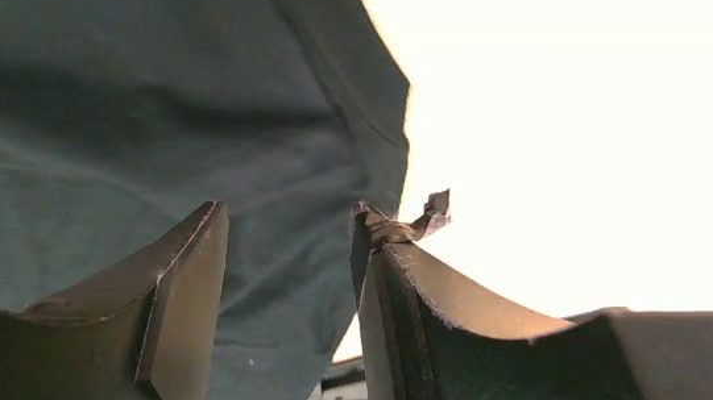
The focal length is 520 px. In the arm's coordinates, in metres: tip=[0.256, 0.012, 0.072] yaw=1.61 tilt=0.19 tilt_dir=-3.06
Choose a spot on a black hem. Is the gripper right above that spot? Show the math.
Black hem: pixel (360, 96)
Going straight down, the gripper lands at: (290, 95)
Offset right in the image: about 0.026 m
Offset up in the image: about -0.001 m
Image right, in the arm's axes = (cos(yaw), sin(yaw)) = (cos(1.61), sin(1.61)) = (-0.039, 0.999)
Image up, in the arm's axes = (-sin(yaw), cos(yaw)) = (-0.999, -0.039)
Move = offset right * image right + offset up * image up = 0.026 * (-0.039, 0.999) + (-0.001) * (-0.999, -0.039) = (0.000, 0.026) m
Goal = tip + move = (0.256, 0.012) + (0.000, 0.026) = (0.256, 0.038) m
Length of the move = sqrt(0.000^2 + 0.026^2) = 0.026 m
Lined up (within 0.02 m)? 0.026 >= 0.02, so no
